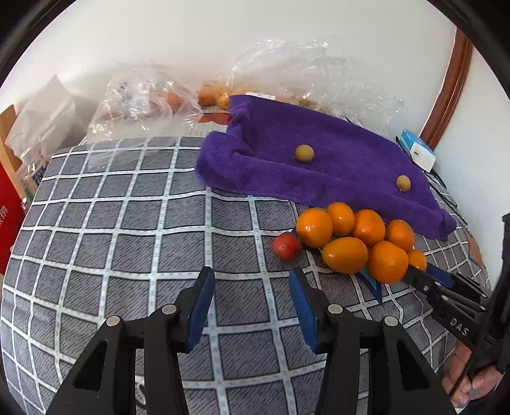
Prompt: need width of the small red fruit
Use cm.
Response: Approximately 2 centimetres.

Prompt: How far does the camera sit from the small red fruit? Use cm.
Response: Approximately 14 centimetres.

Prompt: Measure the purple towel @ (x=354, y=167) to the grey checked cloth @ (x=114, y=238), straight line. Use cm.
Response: Approximately 31 centimetres.

